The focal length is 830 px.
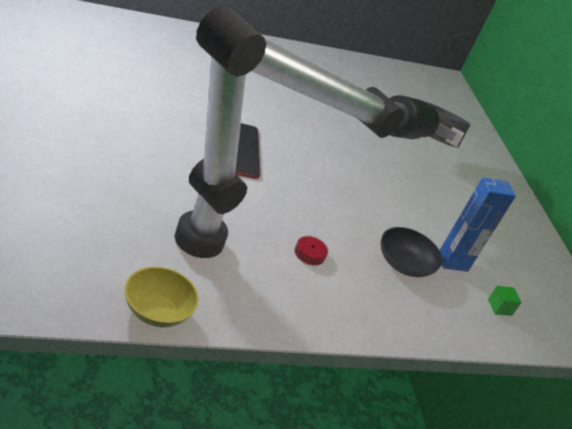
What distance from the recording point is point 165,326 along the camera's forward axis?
109.8 cm

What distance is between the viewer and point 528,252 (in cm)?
152.3

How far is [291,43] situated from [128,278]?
0.892 m

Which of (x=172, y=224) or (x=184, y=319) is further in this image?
(x=172, y=224)

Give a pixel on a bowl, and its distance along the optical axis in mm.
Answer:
(410,252), 1408 mm

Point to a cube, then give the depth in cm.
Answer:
[504,300], 134.1 cm

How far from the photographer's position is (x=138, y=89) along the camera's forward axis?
1528 mm

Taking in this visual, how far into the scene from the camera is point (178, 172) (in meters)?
1.384

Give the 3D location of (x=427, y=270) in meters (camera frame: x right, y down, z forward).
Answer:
(0.234, 0.092, 1.377)

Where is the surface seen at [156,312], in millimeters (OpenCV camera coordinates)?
(-176, 134, 1135)

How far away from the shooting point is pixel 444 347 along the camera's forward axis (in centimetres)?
126.6

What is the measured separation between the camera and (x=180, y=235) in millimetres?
1235

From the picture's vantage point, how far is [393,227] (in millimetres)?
1399

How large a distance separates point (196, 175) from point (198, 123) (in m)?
0.340

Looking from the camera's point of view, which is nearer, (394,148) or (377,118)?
(377,118)

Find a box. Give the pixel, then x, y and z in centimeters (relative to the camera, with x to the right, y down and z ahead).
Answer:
(476, 223), at (30.7, 1.5, 134.7)

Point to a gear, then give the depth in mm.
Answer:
(311, 250), 1312 mm

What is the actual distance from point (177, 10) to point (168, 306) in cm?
82.9

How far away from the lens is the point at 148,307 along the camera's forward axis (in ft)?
3.732

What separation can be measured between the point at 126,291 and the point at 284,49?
38.1 cm
